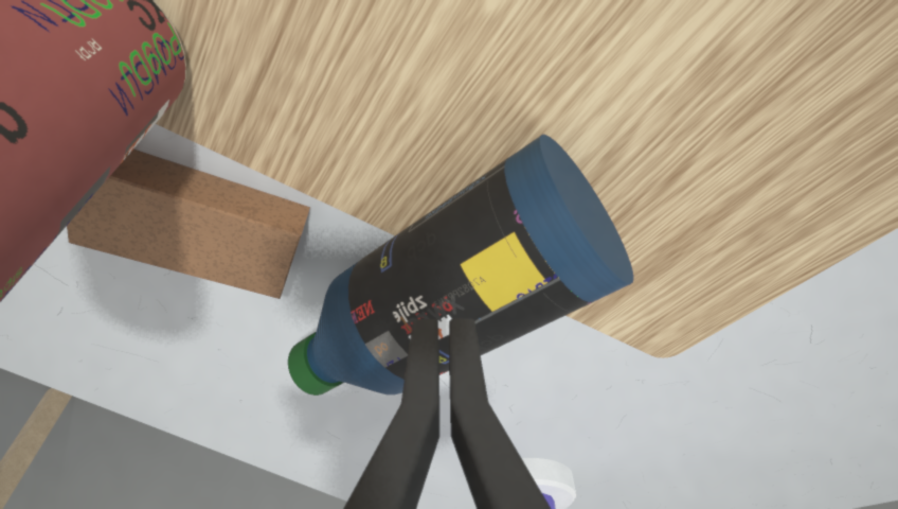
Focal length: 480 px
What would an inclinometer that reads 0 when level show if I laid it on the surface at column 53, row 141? around 90 degrees
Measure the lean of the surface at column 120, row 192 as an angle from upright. around 90 degrees
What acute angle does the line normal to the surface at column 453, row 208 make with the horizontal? around 3 degrees
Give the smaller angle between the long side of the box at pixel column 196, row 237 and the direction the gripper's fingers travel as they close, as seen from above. around 25 degrees
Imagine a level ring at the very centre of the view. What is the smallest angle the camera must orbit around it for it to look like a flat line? around 46 degrees
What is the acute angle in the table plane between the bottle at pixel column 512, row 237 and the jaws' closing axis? around 41 degrees
